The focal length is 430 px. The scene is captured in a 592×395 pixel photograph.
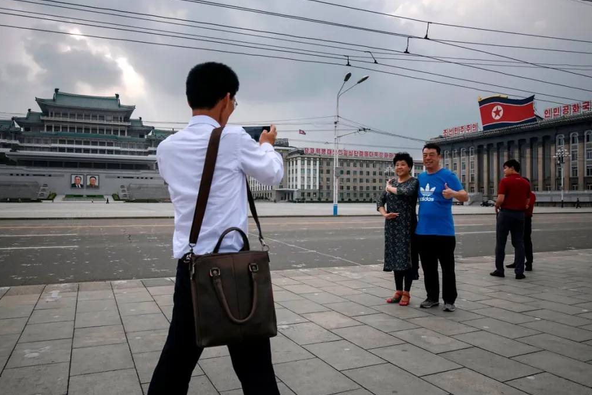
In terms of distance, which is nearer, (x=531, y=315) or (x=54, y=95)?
(x=531, y=315)

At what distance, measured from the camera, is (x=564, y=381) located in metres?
2.87

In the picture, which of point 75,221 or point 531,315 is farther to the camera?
point 75,221

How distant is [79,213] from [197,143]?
946 inches

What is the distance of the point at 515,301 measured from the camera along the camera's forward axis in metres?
5.19

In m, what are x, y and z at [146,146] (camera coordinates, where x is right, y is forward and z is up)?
(-24.29, 70.80, 8.28)

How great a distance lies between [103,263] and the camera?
7.75m

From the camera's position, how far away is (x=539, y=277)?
678cm

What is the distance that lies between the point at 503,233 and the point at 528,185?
86 cm

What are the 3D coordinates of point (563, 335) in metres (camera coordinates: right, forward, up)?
(2.38, 3.87, -1.22)

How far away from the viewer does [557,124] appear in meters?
70.0

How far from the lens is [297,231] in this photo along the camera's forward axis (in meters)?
14.2

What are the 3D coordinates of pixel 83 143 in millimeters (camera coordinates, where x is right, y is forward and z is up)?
(-32564, 66482, 8223)

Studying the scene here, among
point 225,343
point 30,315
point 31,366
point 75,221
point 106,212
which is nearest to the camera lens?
point 225,343

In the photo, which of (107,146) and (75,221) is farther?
(107,146)

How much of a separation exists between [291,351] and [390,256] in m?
1.90

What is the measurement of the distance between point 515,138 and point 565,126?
9.69 meters

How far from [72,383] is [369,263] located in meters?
6.15

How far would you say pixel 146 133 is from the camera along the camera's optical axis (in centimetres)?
7268

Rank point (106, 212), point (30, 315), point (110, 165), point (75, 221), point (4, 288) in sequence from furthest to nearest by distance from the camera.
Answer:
point (110, 165)
point (106, 212)
point (75, 221)
point (4, 288)
point (30, 315)

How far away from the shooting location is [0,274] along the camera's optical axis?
22.1ft

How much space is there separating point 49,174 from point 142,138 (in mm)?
15544

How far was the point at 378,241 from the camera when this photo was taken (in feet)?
38.5
